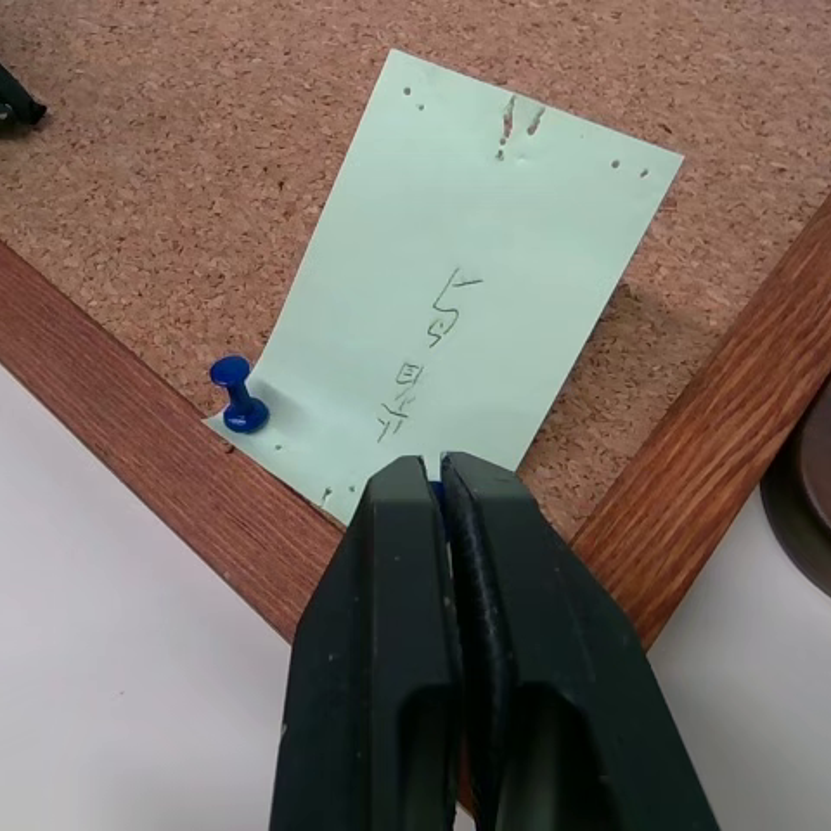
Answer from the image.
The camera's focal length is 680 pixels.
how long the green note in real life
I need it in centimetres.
7.5 cm
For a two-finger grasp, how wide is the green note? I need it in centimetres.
5.1 cm
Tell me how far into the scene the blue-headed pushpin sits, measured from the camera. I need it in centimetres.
12.1 cm
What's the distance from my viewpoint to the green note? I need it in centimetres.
11.3 cm
